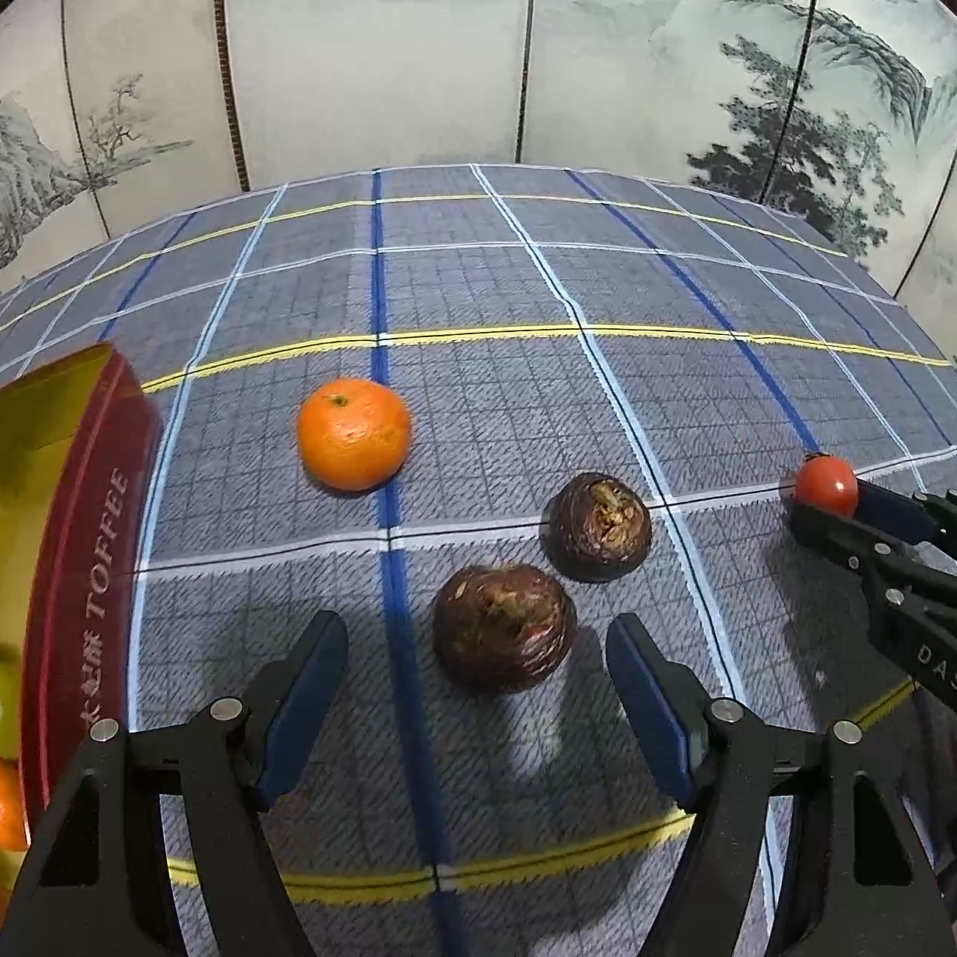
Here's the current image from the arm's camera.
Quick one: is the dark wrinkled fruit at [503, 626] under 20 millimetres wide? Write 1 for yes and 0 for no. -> 0
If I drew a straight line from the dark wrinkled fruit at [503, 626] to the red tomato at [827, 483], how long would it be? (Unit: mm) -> 145 millimetres
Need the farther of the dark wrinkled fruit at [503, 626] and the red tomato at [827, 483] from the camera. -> The red tomato
